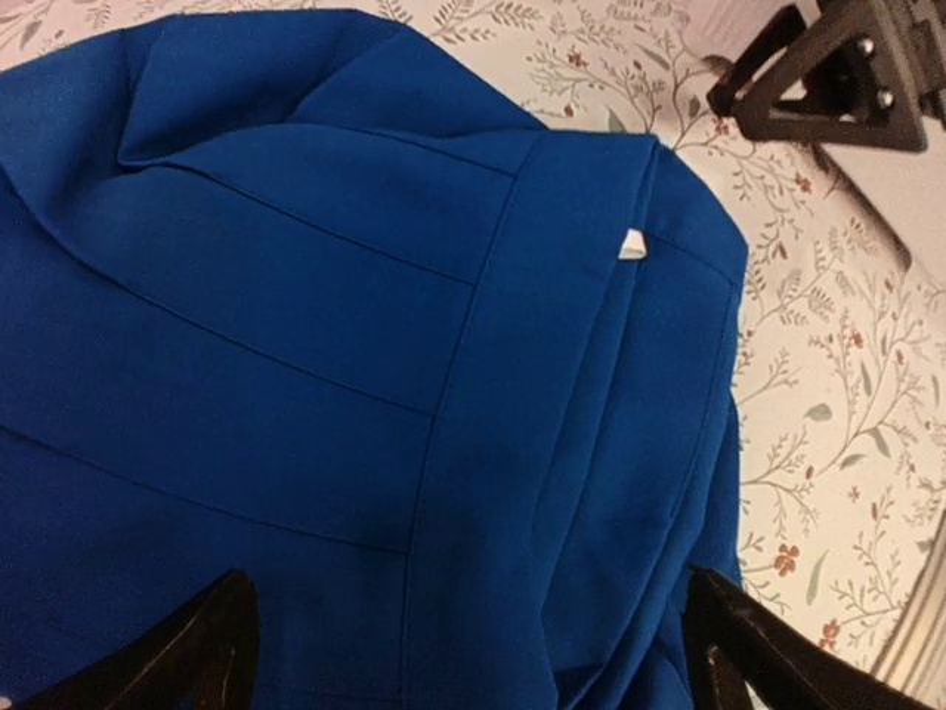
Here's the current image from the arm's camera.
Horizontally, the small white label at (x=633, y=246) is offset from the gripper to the right.
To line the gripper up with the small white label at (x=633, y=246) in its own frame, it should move 5.6 centimetres right and 4.7 centimetres up.
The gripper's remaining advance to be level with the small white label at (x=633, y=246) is 10.4 centimetres.
